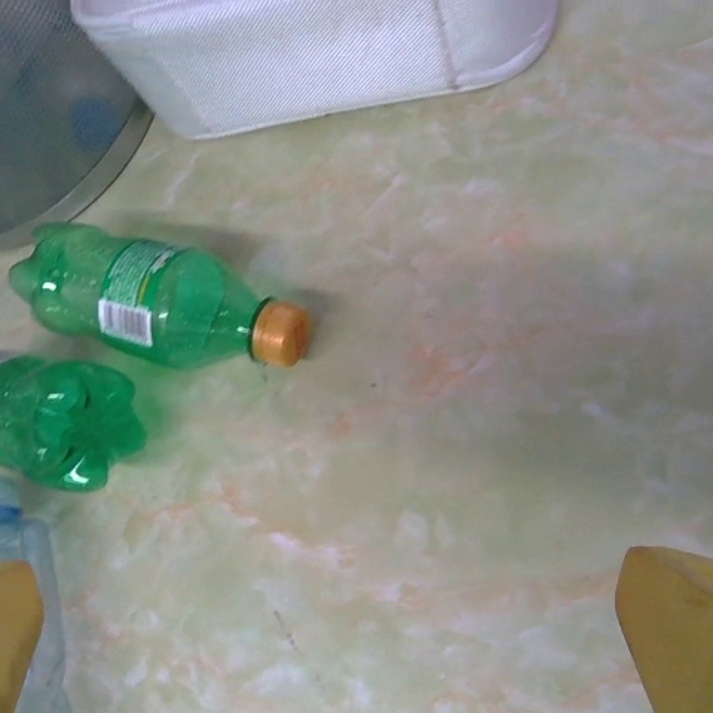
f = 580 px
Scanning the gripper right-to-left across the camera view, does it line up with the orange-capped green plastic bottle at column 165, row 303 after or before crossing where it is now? after
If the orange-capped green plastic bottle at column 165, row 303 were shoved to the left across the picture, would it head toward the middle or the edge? the edge
